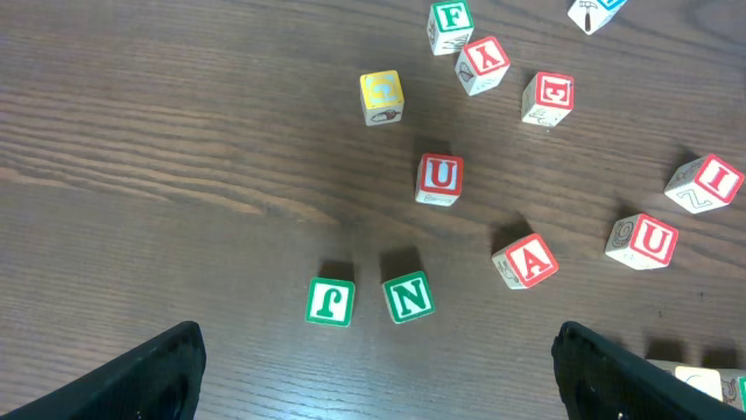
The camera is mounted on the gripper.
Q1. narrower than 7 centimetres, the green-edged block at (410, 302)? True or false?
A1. true

